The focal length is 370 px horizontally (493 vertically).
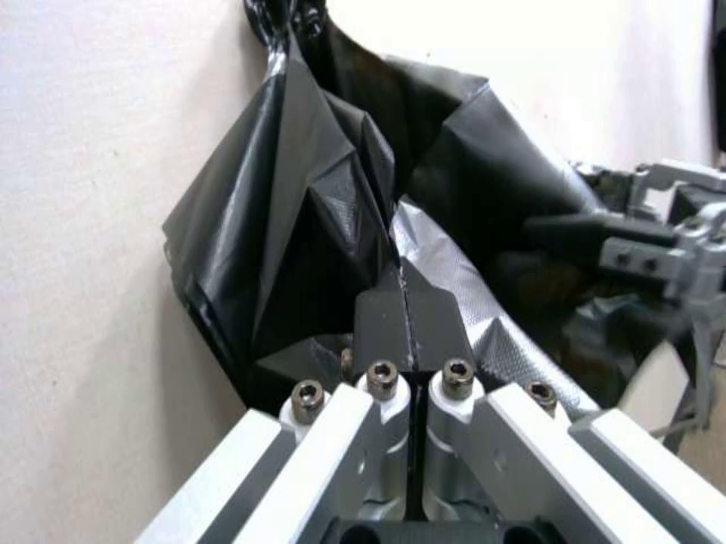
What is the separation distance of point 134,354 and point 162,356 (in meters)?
0.015

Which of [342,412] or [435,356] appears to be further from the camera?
[435,356]

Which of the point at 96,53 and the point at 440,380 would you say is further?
the point at 96,53

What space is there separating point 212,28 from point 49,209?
0.415ft

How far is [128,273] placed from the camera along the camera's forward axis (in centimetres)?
21.8

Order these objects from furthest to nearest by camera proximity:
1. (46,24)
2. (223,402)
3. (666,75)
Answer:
1. (666,75)
2. (223,402)
3. (46,24)

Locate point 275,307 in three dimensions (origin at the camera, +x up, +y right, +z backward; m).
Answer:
(-0.012, -0.041, -0.173)

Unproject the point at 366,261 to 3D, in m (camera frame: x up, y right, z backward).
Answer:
(0.003, 0.001, -0.159)

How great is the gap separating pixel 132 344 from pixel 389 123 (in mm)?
193

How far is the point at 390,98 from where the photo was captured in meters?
0.253

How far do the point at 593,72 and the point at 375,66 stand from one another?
51.0 cm

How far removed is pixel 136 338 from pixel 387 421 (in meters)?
0.187

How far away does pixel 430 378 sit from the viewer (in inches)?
4.49

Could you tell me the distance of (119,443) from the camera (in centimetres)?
21.6

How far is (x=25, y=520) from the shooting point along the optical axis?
0.633 ft

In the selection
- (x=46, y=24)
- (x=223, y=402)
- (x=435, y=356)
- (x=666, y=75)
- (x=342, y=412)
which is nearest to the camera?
(x=342, y=412)

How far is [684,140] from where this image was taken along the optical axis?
2.905 feet

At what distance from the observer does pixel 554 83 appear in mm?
518

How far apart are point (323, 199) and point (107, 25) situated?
16.1 centimetres

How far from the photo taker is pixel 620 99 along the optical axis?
2.157 ft

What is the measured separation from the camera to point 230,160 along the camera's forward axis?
7.24 inches

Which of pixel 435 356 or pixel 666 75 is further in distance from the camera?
pixel 666 75

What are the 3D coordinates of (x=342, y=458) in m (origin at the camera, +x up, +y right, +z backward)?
(-0.030, -0.004, -0.079)
